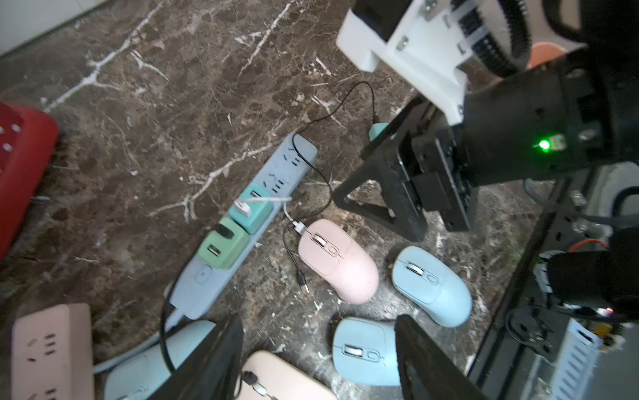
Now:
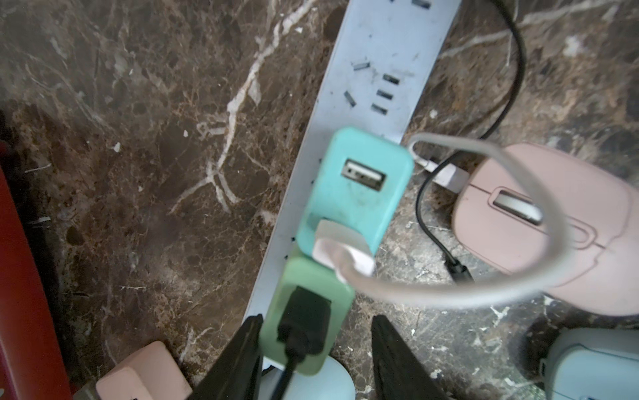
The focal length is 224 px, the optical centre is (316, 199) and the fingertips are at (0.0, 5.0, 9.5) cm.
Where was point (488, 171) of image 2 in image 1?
[313, 226]
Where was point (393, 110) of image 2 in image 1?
[279, 192]
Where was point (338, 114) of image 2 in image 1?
[259, 187]
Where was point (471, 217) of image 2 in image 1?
[304, 244]
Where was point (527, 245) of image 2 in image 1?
[320, 255]
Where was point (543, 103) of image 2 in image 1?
[338, 211]
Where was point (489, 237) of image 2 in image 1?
[309, 252]
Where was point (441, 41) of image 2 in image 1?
[299, 176]
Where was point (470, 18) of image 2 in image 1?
[316, 175]
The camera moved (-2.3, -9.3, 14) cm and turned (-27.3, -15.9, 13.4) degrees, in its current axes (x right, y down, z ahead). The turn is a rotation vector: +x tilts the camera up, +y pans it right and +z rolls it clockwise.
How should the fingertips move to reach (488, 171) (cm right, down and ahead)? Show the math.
Match in image 1: (313, 226)
Lens distortion: small
With the camera's turn undone = (313, 226) rotated by (27.3, 15.9, -13.4) degrees = (373, 107)
Shift in x = 373 - 488 = -115 px
Pixels from centre = 373 - 316 = 57 px
Depth = (focal length * move right - pixels from centre * move ahead) / shift = (224 * (-2.3) - 57 * 14) / (-115) = (-515.2 - 798) / (-115) = -1313.2 / (-115) = 11.4 cm
Right of the camera = (x - centre x) * depth / focal length = (488 - 316) * 11.4 / 224 = 8.8 cm
Down from the camera = (y - centre y) * depth / focal length = (171 - 199) * 11.4 / 224 = -1.4 cm
From the fingertips = (right, down, depth) - fingertips = (8.8, -1.4, 11.4) - (0.0, 5.0, 9.5) = (8.8, -6.4, 1.9) cm
Is that point where the fingertips would close? no
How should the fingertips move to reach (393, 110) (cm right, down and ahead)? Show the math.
Match in image 1: (279, 192)
Lens distortion: small
With the camera's turn undone = (279, 192) rotated by (27.3, 15.9, -13.4) degrees = (327, 78)
Shift in x = 327 - 393 = -66 px
Pixels from centre = 327 - 316 = 11 px
Depth = (focal length * move right - pixels from centre * move ahead) / shift = (224 * (-2.3) - 11 * 14) / (-66) = (-515.2 - 154) / (-66) = -669.2 / (-66) = 10.1 cm
Right of the camera ≈ 3.5 cm
Down from the camera ≈ -3.8 cm
From the fingertips = (right, down, depth) - fingertips = (3.5, -3.8, 10.1) - (0.0, 5.0, 9.5) = (3.5, -8.8, 0.6) cm
Is that point where the fingertips would close? no
